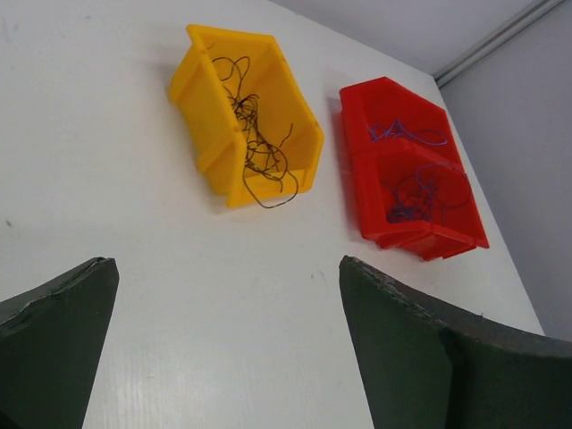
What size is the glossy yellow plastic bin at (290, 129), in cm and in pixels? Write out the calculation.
Actual span ≈ 18.5 cm
Opposite edges: (211, 28), (278, 196)
Span in pixels = √((278 − 211)² + (196 − 28)²) = 181 px
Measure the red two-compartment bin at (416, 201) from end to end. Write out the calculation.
Actual span ≈ 26.6 cm
Opposite edges: (382, 78), (430, 259)
Span in pixels = √((430 − 382)² + (259 − 78)²) = 187 px
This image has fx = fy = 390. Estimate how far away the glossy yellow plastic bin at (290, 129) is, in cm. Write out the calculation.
Distance from the camera = focal length × actual span / span in pixels = 390 × 18.5 / 181 = 39.9 cm
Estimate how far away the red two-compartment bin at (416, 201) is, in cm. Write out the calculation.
Distance from the camera = focal length × actual span / span in pixels = 390 × 26.6 / 187 = 55.5 cm
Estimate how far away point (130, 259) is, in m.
0.332
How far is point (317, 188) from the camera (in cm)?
49.2
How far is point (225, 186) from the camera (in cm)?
38.7
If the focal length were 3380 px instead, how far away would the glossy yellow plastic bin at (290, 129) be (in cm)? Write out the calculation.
Distance from the camera = focal length × actual span / span in pixels = 3380 × 18.5 / 181 = 345.5 cm
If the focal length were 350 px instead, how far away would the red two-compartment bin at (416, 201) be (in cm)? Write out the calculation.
Distance from the camera = focal length × actual span / span in pixels = 350 × 26.6 / 187 = 49.8 cm
